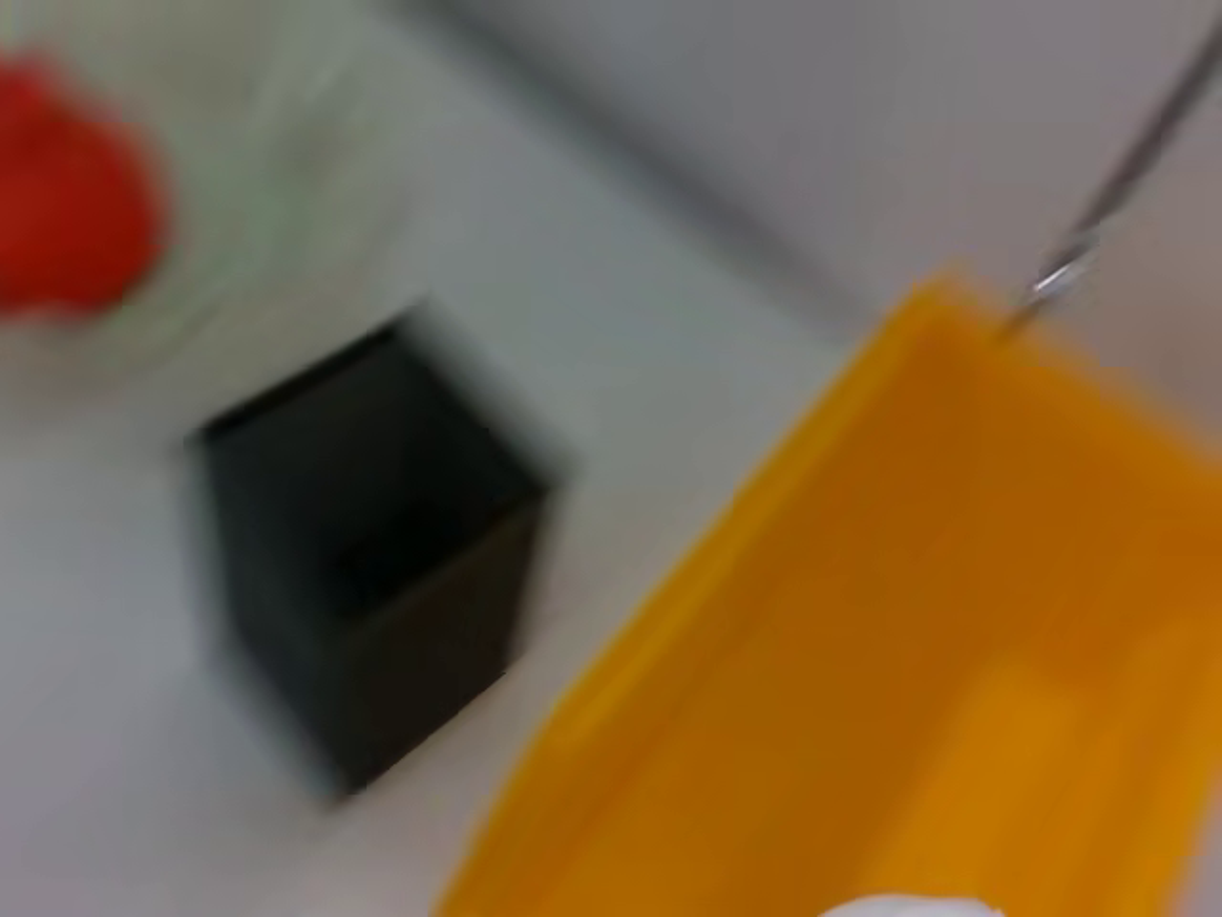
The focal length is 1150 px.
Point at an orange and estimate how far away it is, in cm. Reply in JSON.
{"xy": [65, 211], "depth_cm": 40.4}
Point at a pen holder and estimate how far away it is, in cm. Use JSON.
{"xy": [371, 574], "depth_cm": 38.8}
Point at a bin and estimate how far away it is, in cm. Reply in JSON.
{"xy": [919, 648], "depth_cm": 42.2}
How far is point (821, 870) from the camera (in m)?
0.37
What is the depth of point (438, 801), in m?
0.36
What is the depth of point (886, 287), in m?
0.52
